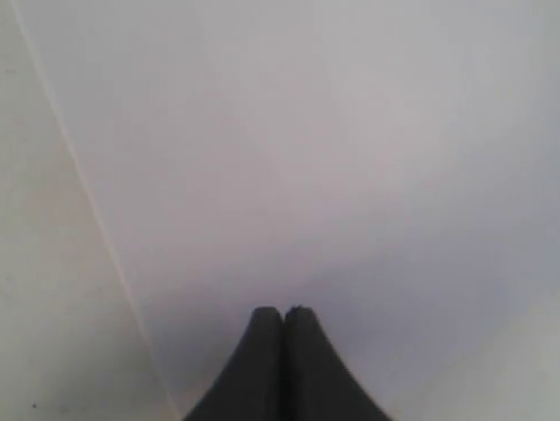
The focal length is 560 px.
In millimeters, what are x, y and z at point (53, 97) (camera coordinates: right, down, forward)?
(-45, -23, 112)

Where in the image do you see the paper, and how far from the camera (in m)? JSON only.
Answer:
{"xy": [367, 124], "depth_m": 0.148}

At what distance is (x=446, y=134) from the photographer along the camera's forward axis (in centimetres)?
16.1

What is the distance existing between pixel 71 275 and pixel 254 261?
4.0 centimetres

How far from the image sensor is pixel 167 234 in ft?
0.396

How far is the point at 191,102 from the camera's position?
0.411ft

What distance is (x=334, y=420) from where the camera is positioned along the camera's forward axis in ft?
0.250

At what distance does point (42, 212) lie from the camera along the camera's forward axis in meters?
0.109

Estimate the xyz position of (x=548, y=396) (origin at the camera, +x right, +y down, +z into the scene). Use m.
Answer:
(0.082, 0.057, 0.175)

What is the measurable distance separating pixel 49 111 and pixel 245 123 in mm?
43

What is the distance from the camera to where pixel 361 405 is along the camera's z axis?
0.080 metres

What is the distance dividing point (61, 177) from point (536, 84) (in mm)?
148

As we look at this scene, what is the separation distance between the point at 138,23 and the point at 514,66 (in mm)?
118

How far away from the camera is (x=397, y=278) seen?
0.493ft

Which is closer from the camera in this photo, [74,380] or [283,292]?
[74,380]

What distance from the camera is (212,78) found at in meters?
0.128

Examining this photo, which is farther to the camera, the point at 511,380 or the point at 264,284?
the point at 511,380

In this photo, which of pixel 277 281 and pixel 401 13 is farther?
pixel 401 13
